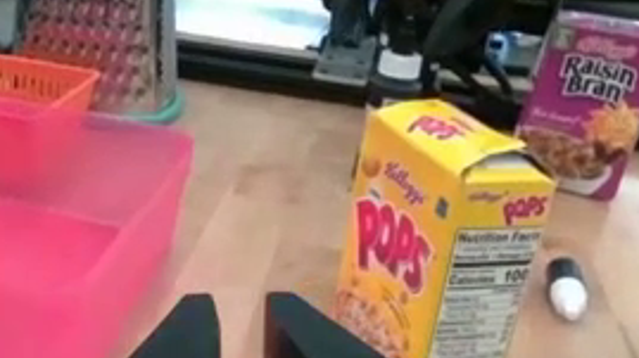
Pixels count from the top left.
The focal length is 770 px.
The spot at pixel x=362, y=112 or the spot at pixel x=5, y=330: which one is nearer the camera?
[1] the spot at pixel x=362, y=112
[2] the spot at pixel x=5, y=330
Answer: 2
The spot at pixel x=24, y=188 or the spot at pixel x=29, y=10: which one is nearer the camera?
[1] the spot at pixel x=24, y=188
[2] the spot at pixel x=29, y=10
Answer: 1
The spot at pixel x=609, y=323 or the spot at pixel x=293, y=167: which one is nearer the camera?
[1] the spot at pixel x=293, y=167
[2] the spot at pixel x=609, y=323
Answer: 2
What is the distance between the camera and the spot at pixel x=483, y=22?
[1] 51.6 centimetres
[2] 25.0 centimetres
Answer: 1
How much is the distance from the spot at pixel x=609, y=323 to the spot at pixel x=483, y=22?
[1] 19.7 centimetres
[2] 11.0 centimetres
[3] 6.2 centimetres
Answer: 1
